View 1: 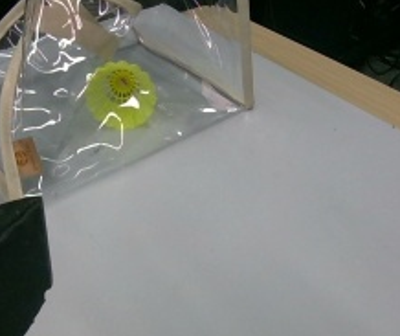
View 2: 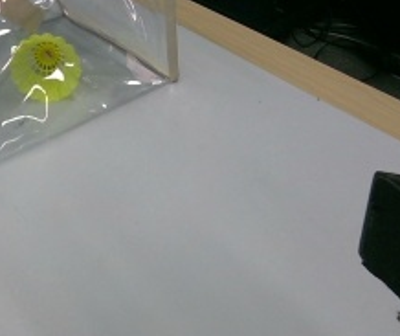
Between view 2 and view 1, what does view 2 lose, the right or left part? left
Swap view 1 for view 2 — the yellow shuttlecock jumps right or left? left
